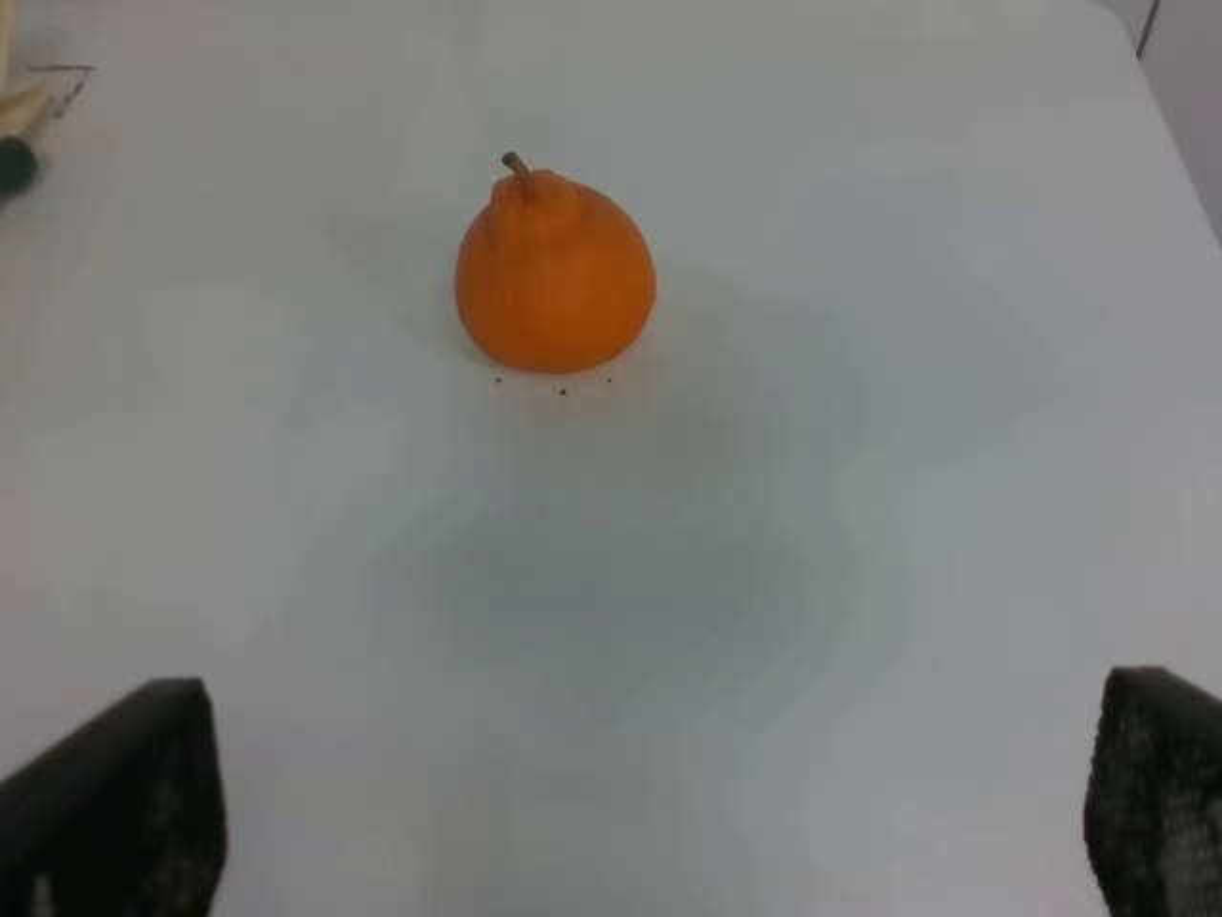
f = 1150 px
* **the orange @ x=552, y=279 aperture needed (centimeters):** 8
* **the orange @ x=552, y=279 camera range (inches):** 18
